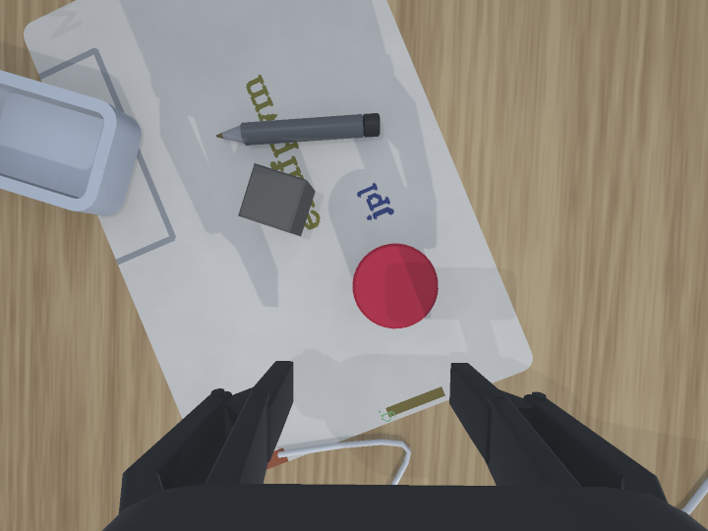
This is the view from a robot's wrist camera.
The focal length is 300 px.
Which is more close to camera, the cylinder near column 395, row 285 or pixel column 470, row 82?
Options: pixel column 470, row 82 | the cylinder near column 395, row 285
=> the cylinder near column 395, row 285
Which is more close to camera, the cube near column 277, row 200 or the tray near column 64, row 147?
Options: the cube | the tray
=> the cube
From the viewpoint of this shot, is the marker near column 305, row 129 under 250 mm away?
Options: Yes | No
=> Yes
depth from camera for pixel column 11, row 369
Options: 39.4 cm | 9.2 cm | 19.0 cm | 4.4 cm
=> 19.0 cm
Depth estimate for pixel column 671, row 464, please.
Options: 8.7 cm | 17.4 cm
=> 17.4 cm
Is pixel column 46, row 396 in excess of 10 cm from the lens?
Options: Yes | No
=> Yes
